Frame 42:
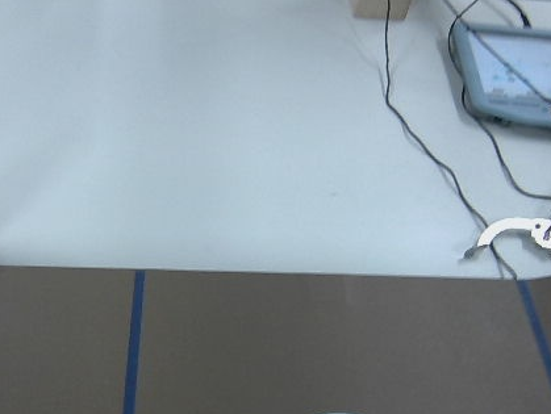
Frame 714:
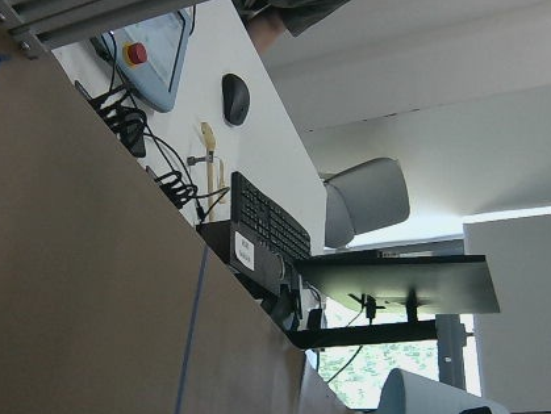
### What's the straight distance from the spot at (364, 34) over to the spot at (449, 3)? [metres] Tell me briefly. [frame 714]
About 0.334 m.

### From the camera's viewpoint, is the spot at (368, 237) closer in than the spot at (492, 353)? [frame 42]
No

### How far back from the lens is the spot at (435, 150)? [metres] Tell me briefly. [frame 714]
Estimated at 2.528 m.

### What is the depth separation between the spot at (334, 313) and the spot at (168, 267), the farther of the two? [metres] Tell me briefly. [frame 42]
Something like 0.124 m.

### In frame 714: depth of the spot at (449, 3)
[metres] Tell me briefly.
Roughly 2.400 m.

